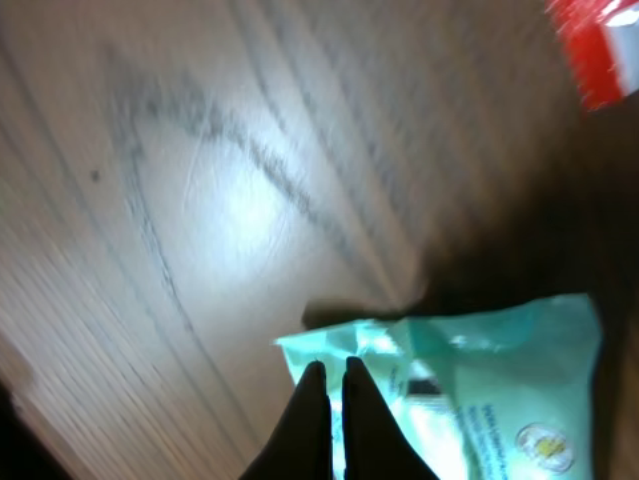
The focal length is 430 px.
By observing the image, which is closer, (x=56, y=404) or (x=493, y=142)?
(x=493, y=142)

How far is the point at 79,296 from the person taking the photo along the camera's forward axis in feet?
0.549

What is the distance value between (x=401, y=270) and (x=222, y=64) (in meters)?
0.074

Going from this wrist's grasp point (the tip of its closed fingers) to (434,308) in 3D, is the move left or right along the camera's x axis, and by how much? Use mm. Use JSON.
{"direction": "right", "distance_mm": 31}

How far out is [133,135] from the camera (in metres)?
0.132

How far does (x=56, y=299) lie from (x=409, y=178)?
5.76 inches

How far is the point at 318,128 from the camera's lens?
0.114 m

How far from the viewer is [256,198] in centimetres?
12.8

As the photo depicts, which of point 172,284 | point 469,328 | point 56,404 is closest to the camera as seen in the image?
point 469,328

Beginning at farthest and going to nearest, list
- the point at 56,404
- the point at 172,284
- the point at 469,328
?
the point at 56,404 > the point at 172,284 > the point at 469,328

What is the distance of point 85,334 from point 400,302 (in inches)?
5.07

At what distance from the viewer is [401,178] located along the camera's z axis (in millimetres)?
112

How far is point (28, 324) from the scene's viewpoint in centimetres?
18.4

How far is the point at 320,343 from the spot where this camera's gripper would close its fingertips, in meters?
0.043

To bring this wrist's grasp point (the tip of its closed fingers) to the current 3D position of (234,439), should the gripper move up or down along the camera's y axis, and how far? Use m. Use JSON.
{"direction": "down", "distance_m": 0.045}

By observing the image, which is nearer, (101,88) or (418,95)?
(418,95)

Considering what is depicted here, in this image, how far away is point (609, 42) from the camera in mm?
84

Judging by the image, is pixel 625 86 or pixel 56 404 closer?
pixel 625 86

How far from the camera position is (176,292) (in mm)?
151

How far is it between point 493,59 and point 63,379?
20.7 cm

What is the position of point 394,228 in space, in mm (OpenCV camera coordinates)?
(21, -3, 118)

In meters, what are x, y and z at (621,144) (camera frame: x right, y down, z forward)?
(0.067, -0.021, 0.094)

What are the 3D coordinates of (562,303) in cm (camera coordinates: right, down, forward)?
(6.3, 1.6, 10.9)

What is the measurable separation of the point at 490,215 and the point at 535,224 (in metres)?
0.011

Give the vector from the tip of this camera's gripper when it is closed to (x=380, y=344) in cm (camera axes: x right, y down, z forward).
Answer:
(1.6, -0.4, 3.3)

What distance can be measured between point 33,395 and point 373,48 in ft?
0.700

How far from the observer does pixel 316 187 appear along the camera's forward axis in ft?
0.396
